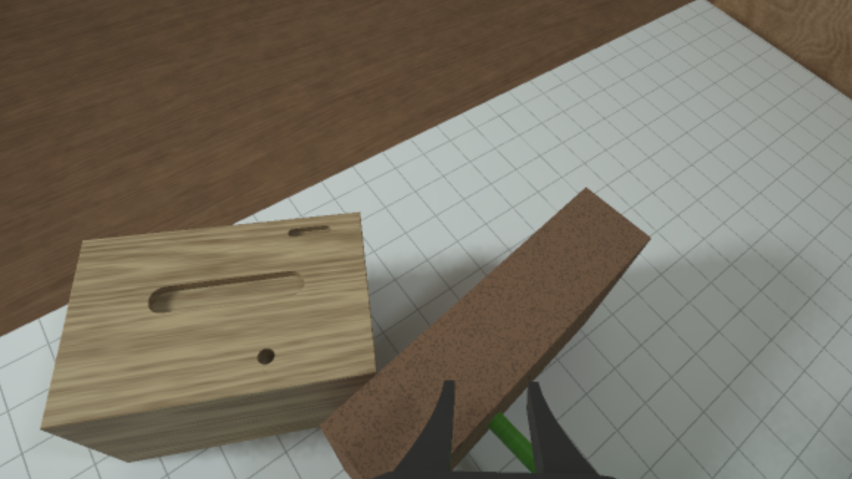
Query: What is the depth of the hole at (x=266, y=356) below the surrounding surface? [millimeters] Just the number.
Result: 9
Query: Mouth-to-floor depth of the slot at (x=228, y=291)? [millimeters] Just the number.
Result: 5
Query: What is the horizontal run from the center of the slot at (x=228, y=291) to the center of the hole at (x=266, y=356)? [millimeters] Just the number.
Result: 36
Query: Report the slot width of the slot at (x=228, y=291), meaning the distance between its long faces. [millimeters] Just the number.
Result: 12
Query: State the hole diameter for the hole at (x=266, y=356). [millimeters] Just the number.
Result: 7
